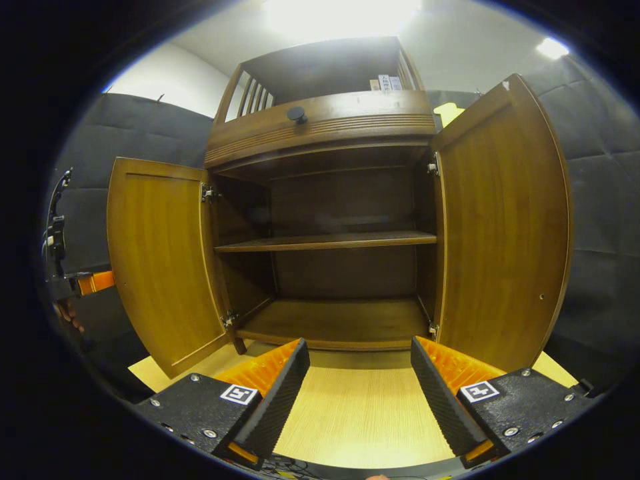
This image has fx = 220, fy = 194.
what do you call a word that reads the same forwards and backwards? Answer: a palindrome
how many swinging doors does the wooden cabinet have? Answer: it has two swinging doors.
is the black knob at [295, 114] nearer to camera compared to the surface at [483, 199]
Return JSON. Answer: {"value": false}
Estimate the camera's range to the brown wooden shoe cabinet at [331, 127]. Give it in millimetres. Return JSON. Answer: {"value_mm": 392}
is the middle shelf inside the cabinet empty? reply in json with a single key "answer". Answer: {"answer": "yes"}
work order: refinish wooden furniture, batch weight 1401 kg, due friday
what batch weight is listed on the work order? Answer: the batch weight listed is 1401 kg.
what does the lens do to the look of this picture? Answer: strong fisheye distortion with dark corners
